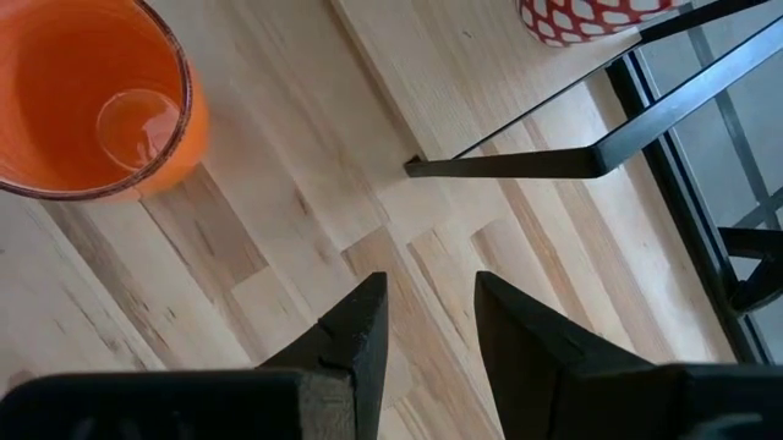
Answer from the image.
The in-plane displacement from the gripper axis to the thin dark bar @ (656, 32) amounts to 17.5 centimetres right and 8.4 centimetres up.
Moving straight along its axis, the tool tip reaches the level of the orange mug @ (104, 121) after 14.5 centimetres.
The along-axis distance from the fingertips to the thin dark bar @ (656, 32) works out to 22.0 centimetres.
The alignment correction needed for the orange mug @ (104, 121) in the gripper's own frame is 18.7 centimetres left and 2.9 centimetres up.
